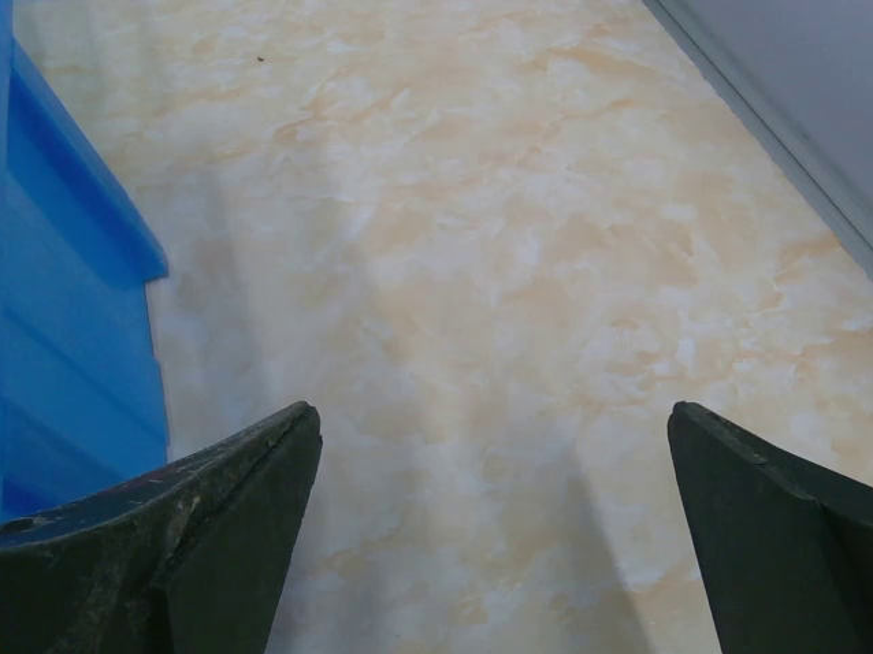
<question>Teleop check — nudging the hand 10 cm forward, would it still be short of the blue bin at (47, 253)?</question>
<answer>No.</answer>
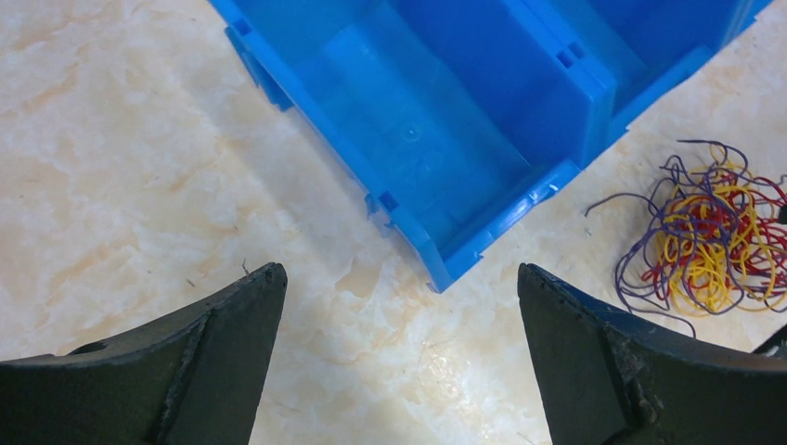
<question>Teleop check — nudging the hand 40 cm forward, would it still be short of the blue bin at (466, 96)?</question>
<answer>No.</answer>
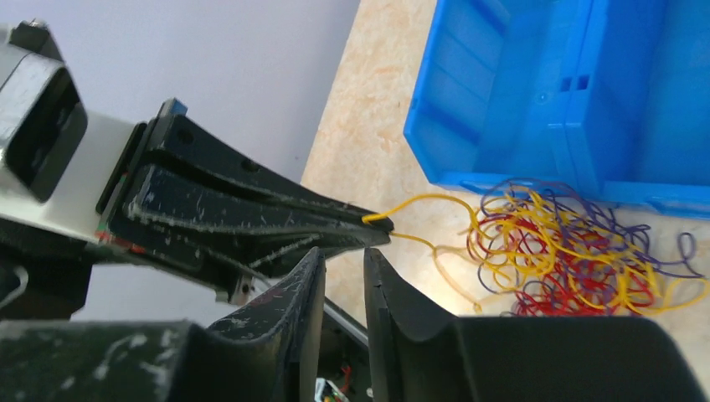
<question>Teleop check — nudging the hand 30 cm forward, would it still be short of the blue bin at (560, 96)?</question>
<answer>No.</answer>
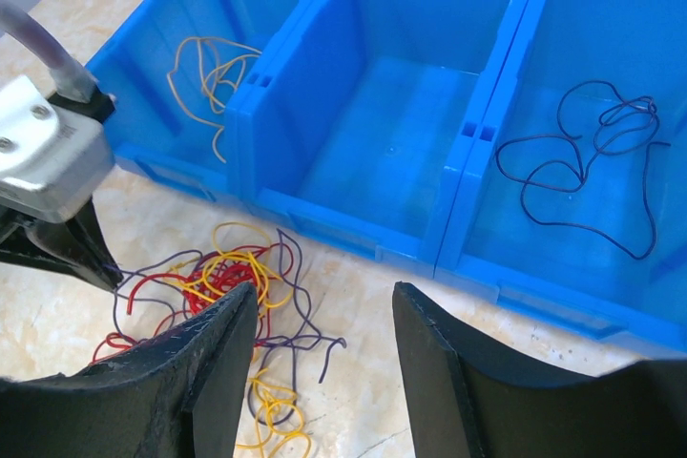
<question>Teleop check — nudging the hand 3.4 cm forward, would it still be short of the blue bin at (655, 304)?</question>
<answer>Yes.</answer>
